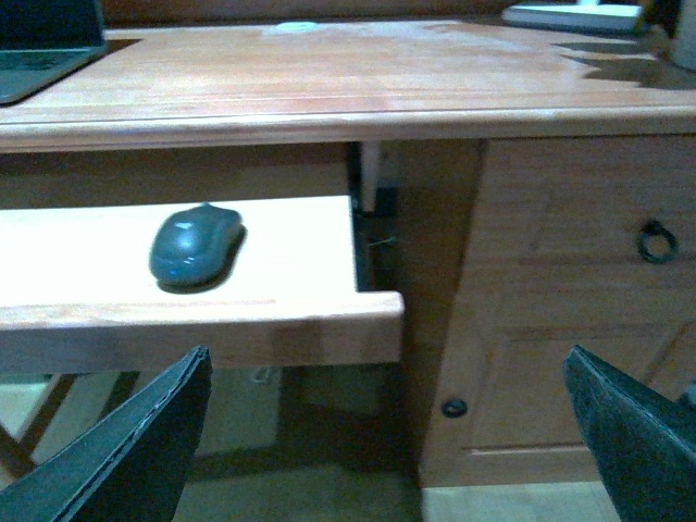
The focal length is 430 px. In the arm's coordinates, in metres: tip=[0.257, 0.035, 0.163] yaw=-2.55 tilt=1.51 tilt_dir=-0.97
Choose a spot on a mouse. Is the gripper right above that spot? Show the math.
Mouse: pixel (197, 245)
Spot straight below the gripper: (380, 463)
Offset right in the image ~ -0.115 m
Offset up in the image ~ 0.183 m
Image right, in the arm's axes = (cos(yaw), sin(yaw)) = (cos(-2.55), sin(-2.55)) = (-0.830, -0.558)
Image up, in the arm's axes = (-sin(yaw), cos(yaw)) = (0.558, -0.830)
Move = offset right * image right + offset up * image up = -0.115 * (-0.830, -0.558) + 0.183 * (0.558, -0.830) = (0.198, -0.088) m
Goal = tip + move = (0.257, 0.035) + (0.198, -0.088) = (0.455, -0.053) m
Length of the move = sqrt(0.198**2 + (-0.088)**2) = 0.217 m
Lined up (within 0.02 m)? 0.217 >= 0.02, so no
